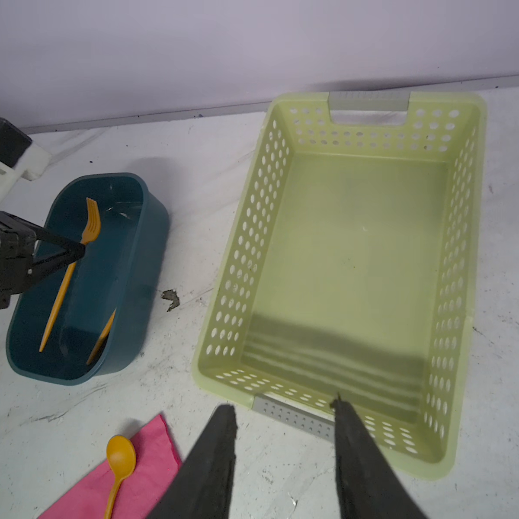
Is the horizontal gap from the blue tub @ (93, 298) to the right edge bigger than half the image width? yes
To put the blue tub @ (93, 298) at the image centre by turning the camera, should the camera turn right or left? left
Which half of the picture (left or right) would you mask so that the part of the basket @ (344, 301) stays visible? left
